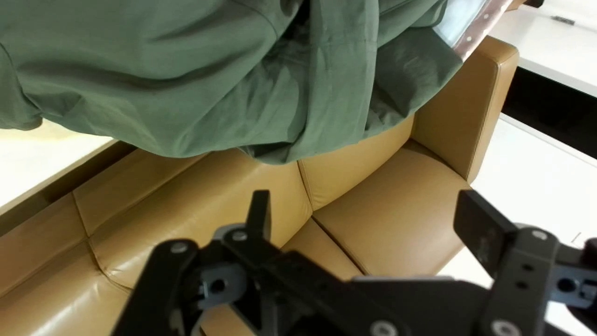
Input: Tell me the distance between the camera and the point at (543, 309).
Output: approx. 7.5cm
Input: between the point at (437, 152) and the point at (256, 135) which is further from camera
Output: the point at (437, 152)
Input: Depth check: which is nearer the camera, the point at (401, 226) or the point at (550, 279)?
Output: the point at (550, 279)
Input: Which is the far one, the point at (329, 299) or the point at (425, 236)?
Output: the point at (425, 236)
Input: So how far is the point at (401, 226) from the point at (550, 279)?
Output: approx. 128.6cm
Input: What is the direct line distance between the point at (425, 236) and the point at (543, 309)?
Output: approx. 133.1cm
